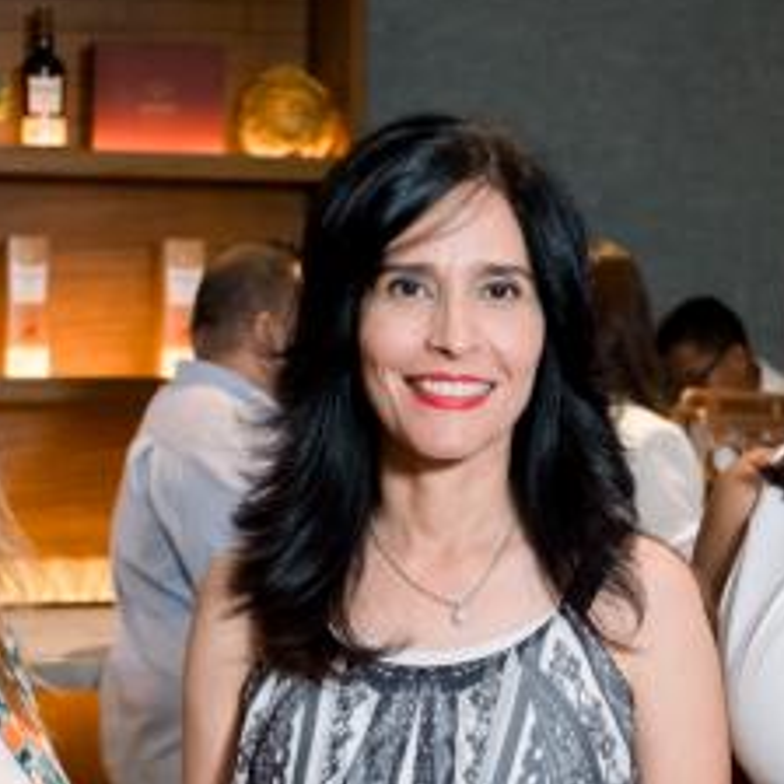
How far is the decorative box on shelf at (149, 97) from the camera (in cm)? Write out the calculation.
Endpoints: (86, 97), (228, 97)
Actual size ≈ 32.8 cm
Size in the image = 228 - 86 = 142 px
Focal length ≈ 2440 px
Depth = focal length · actual size / size in the image = 2440 · 32.8 / 142 = 563.6 cm
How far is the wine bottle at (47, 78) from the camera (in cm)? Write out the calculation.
Endpoints: (42, 6), (44, 148)
Actual size ≈ 32.2 cm
Size in the image = √((44 - 42)² + (148 - 6)²) = 142 px
Depth = focal length · actual size / size in the image = 2440 · 32.2 / 142 = 553.3 cm
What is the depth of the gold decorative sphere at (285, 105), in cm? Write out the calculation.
Endpoints: (235, 126), (348, 126)
Actual size ≈ 25.9 cm
Size in the image = 348 - 235 = 113 px
Depth = focal length · actual size / size in the image = 2440 · 25.9 / 113 = 559.3 cm
